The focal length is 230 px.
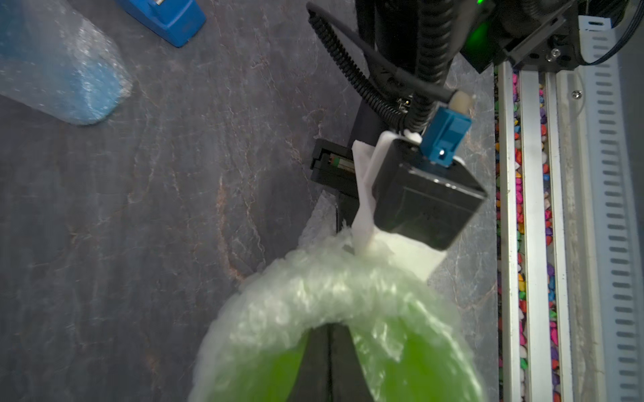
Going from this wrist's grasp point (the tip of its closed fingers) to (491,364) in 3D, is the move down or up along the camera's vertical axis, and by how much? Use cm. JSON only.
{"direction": "down", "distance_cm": 9.9}

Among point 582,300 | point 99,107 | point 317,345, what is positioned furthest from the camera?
point 99,107

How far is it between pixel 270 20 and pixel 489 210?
1.057 ft

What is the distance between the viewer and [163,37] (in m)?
0.265

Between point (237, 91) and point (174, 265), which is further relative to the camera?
point (237, 91)

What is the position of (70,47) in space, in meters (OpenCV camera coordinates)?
(-0.266, -0.148, 0.236)

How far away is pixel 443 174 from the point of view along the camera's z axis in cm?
8.1

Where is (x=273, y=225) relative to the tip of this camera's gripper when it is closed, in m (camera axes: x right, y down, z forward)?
(-0.054, -0.024, 0.144)

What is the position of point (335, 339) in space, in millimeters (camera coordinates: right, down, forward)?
(4, 44, 76)

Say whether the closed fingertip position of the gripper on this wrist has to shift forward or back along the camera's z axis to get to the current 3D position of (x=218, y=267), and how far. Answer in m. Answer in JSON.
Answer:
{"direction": "forward", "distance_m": 0.140}

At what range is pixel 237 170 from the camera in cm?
24.9

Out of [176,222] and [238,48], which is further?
[238,48]

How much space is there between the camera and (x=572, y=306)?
222 millimetres

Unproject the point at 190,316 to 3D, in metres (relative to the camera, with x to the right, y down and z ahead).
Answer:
(-0.136, 0.112, 0.229)

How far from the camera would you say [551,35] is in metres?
0.251

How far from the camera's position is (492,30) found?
0.141 m

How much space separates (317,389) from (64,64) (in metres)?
0.364

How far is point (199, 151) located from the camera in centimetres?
25.3

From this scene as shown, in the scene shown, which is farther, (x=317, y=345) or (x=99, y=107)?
(x=99, y=107)

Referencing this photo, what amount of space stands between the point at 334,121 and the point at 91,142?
0.280 m

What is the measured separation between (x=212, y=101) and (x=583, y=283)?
433 mm

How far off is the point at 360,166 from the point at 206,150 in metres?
0.202

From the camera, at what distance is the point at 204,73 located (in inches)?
10.50

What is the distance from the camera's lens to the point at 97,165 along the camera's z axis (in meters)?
0.254

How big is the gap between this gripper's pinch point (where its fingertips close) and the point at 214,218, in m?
0.191

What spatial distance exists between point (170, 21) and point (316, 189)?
0.239 m

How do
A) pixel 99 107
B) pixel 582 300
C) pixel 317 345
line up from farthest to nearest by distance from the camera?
pixel 99 107 → pixel 582 300 → pixel 317 345
